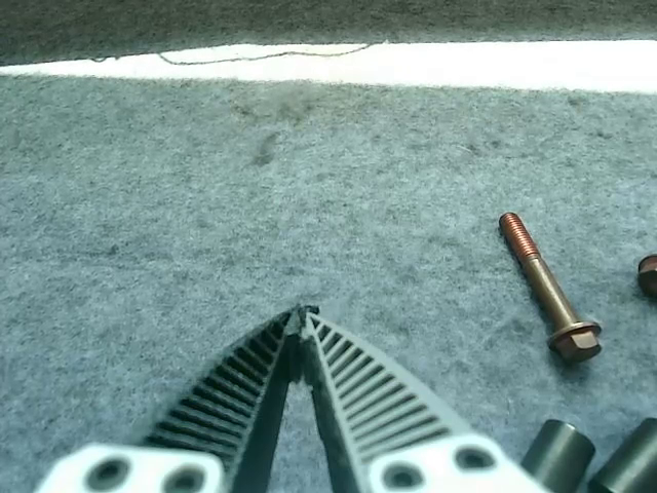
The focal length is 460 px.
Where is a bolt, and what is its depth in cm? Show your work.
Pixel: (649, 264)
Edge pixels: (647, 257), (647, 295)
Size in pixels = 295 − 257 = 38 px
Real size ≈ 1.7 cm
Depth = focal length × real size ÷ size in pixels = 460 × 1.7 ÷ 38 = 20.6 cm
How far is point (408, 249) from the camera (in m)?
0.23
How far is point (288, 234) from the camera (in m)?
0.24
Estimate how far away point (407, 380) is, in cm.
9.5
